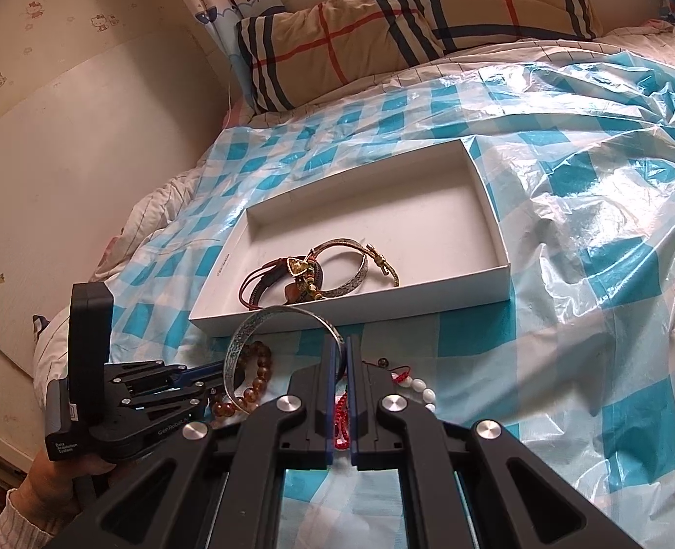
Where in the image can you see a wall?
[47,165]

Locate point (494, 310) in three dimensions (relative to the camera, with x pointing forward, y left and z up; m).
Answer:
(0.181, -0.106, -0.024)

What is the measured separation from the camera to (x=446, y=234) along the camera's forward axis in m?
0.247

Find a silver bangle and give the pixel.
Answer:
[281,321]

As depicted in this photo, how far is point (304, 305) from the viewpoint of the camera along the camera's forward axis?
22.0 centimetres

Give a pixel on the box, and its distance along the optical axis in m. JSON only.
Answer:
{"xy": [388, 316], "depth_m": 0.214}

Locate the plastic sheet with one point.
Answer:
(608, 238)

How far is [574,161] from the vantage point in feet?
0.626

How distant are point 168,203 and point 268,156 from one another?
11.99 inches

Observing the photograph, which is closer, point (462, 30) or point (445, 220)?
point (445, 220)

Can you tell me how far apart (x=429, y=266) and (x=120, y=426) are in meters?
0.250

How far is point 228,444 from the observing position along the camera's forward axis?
0.225ft

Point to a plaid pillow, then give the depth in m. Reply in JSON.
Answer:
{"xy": [413, 18], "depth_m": 0.614}

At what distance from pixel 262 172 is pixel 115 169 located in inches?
23.20

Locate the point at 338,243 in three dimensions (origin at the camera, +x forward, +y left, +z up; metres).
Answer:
(0.289, -0.001, 0.030)

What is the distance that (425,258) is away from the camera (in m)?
0.242

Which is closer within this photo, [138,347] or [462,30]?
[138,347]

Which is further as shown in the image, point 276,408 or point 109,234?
point 109,234

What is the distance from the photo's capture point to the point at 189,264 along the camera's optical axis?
422mm

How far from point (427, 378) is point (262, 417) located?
0.134 meters

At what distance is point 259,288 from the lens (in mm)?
301

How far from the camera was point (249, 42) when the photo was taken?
2.520 feet
